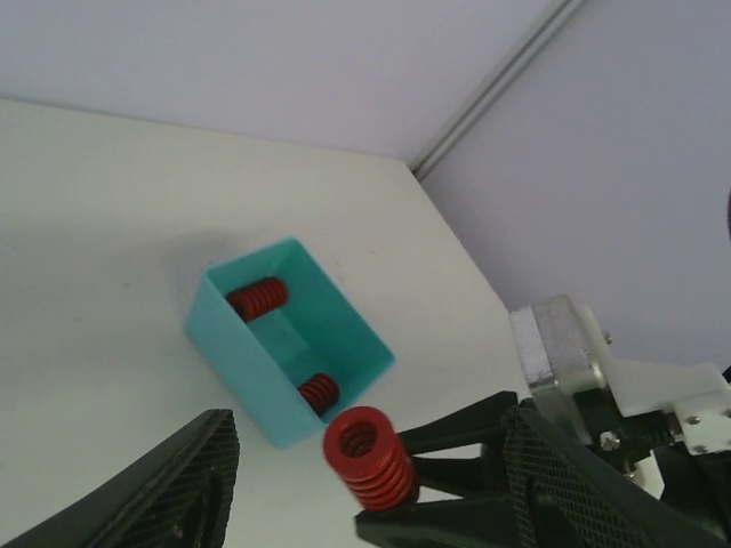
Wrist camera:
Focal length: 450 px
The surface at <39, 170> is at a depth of 0.367 m.
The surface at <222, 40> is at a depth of 0.443 m.
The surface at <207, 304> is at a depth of 0.322 m.
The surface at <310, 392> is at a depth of 0.361 m.
